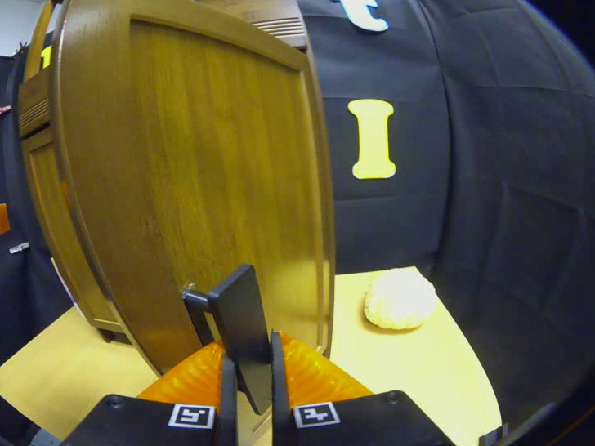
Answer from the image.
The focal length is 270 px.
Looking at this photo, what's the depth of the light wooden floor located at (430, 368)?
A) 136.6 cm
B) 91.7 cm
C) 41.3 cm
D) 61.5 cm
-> C) 41.3 cm
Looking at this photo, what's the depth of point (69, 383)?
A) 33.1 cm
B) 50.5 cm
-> A) 33.1 cm
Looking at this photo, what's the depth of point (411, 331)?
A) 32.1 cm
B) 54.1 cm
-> B) 54.1 cm
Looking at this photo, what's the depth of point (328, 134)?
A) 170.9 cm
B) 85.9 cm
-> B) 85.9 cm
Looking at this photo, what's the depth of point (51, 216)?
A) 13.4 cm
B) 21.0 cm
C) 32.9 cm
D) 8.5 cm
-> C) 32.9 cm
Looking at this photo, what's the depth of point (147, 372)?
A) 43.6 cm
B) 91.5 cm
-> A) 43.6 cm
